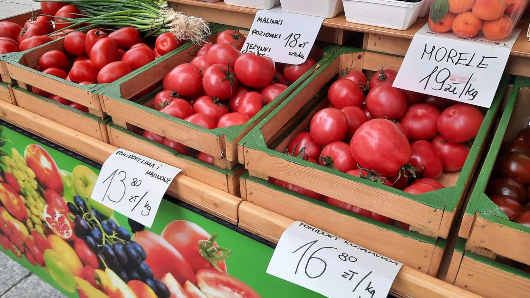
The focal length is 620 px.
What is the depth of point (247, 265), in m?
1.014
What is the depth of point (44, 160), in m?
1.282
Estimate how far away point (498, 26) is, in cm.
99.1
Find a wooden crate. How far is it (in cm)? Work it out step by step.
Location: (342, 184)
Edge pixels: (253, 128), (463, 197)
Apparent size = √((463 - 253)² + (197 - 128)²) = 221 px
True size ≈ 32.0 cm
Depth = focal length × true size / apparent size = 620 × 32.0 / 221 = 89.8 cm
